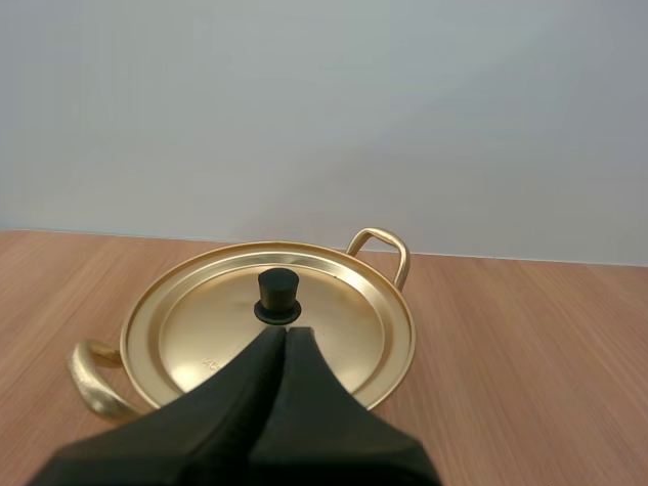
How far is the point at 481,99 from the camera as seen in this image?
365 mm

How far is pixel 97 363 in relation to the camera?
18.9cm

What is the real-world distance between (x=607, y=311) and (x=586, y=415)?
15.2cm

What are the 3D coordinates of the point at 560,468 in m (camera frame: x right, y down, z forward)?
(0.145, 0.139, 0.239)

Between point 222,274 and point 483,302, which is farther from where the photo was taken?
point 483,302

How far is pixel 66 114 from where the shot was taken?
0.369 m

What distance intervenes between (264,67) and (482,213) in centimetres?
26.7

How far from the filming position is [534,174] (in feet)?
1.328

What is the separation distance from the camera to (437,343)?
32.7cm

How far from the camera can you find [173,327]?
219mm

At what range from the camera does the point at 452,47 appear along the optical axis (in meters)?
0.341

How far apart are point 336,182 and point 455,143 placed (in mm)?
123

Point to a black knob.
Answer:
(277, 296)

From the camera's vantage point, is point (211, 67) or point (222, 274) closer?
point (222, 274)

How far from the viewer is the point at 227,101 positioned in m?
0.364

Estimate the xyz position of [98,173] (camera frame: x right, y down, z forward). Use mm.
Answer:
(-226, -70, 401)

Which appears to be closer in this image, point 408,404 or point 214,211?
point 408,404

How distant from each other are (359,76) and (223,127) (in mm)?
135
